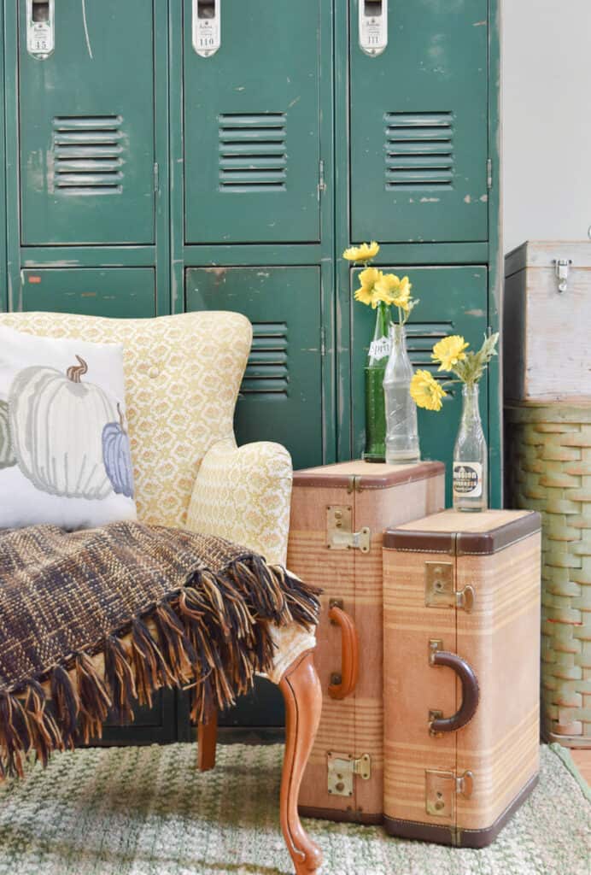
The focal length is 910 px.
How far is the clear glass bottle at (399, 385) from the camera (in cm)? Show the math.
Opposite edges: (399, 324), (403, 463)
Physical span: about 27.6 cm
Apparent span = sqrt((403 - 399)^2 + (463 - 324)^2) = 139 px
Depth = focal length * physical span / apparent span = 910 * 27.6 / 139 = 180.7 cm
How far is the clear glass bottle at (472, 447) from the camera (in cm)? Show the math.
Opposite edges: (470, 383), (470, 511)
Physical span: about 23.7 cm
Apparent span = 511 - 383 = 128 px
Depth = focal length * physical span / apparent span = 910 * 23.7 / 128 = 168.5 cm
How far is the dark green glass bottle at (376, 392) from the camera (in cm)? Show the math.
Opposite edges: (379, 305), (372, 462)
Physical span: about 32.7 cm
Apparent span = sqrt((379 - 372)^2 + (462 - 305)^2) = 157 px
Depth = focal length * physical span / apparent span = 910 * 32.7 / 157 = 189.5 cm
